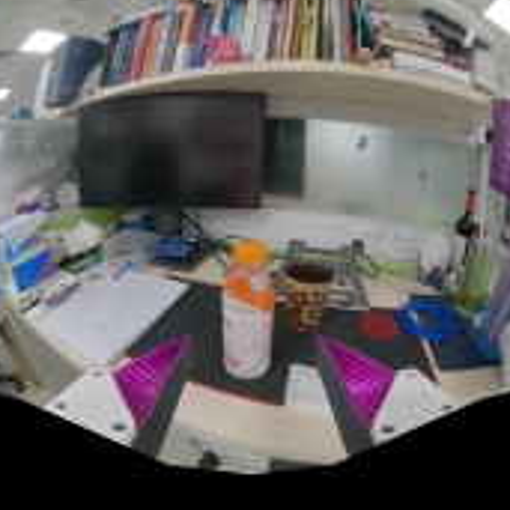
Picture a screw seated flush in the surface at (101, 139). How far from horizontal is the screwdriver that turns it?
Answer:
Roughly 1°.
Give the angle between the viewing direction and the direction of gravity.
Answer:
Roughly 67°.
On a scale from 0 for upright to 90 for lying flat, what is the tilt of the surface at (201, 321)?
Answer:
Roughly 88°.
